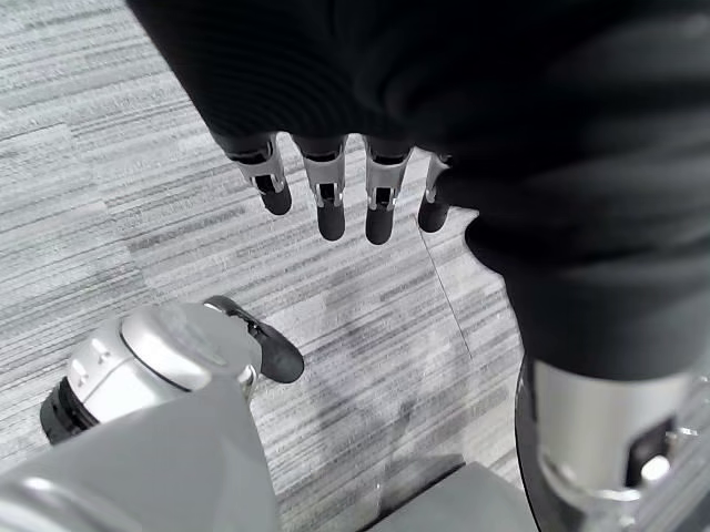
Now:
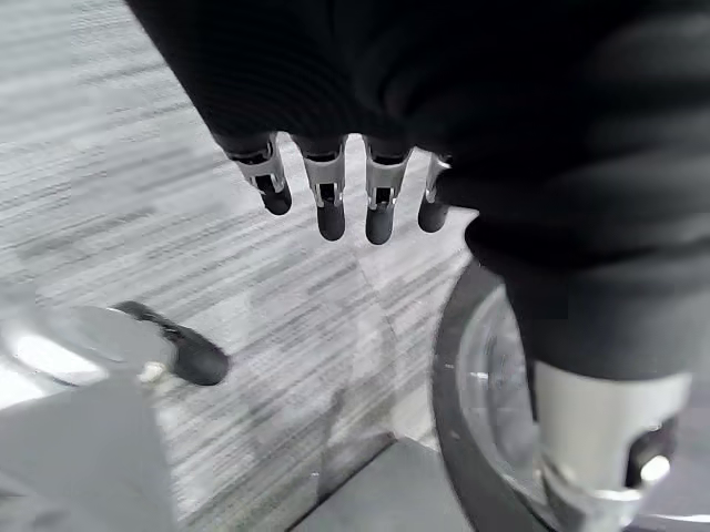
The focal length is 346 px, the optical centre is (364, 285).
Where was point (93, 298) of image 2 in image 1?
[190, 291]
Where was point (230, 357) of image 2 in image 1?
[305, 357]
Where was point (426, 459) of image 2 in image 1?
[495, 488]
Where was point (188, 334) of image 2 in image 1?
[268, 331]
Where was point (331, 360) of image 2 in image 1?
[401, 370]
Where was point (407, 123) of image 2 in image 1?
on the gripper
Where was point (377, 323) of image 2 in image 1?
[451, 335]
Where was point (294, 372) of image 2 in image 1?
[364, 379]
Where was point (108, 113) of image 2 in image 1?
hidden
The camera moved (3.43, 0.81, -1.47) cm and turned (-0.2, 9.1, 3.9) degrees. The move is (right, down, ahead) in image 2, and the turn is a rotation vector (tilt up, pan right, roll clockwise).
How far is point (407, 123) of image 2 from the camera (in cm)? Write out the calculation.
In image 1: it moves with the camera, so can't triangulate
Estimated depth ≈ 6.4 cm
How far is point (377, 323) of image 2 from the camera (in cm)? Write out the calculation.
In image 1: (451, 335)
Lens distortion: small
Corrected for the turn = (451, 335) rotated by (0.2, -9.1, -3.9) degrees = (397, 328)
Shift in x = 397 - 377 = 20 px
Pixels from centre = 397 - 364 = 33 px
Depth = (focal length · move right - pixels from centre · move ahead) / shift = (346 · 3.43 - 33 · (-1.47)) / 20 = (1186.78 - (-48.51)) / 20 = 1235.29 / 20 = 61.8 cm
